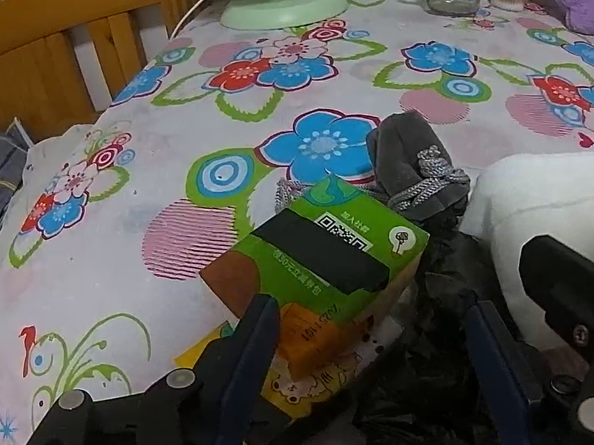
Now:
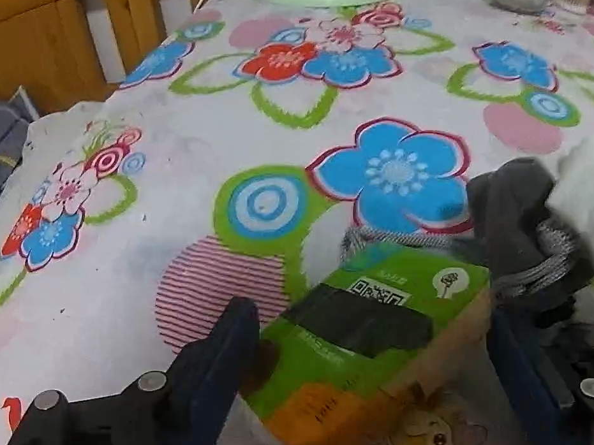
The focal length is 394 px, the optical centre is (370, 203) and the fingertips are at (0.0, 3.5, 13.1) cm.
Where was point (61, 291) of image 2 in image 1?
[71, 246]
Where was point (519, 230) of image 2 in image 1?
[402, 160]
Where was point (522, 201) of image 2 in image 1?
[405, 138]
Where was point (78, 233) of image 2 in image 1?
[84, 209]
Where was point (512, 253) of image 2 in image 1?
[396, 176]
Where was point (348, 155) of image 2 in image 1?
[287, 137]
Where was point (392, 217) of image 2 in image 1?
[317, 174]
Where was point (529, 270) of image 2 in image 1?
[410, 188]
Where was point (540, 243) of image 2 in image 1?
[419, 168]
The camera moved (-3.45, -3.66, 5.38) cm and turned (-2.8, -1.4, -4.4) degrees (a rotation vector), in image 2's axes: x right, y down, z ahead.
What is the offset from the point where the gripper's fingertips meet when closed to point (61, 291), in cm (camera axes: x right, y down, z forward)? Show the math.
Match in image 1: (71, 246)
Lens distortion: too large to triangulate
Depth ≈ 13.5 cm
Right of the camera ≈ -14.1 cm
Down from the camera ≈ 4.0 cm
Offset = (right, down, depth) - fingertips = (-14.1, 4.0, 13.5) - (0.0, 3.5, 13.1) = (-14.1, 0.5, 0.4) cm
Between the fingers? no
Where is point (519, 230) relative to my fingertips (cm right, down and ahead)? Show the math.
Match in image 1: (402, 160)
Lens distortion: too large to triangulate
Depth ≈ 12.9 cm
Right of the camera ≈ 5.1 cm
Down from the camera ≈ 0.9 cm
Offset = (right, down, depth) - fingertips = (5.1, 0.9, 12.9) - (0.0, 3.5, 13.1) = (5.1, -2.6, -0.2) cm
Between the fingers? no
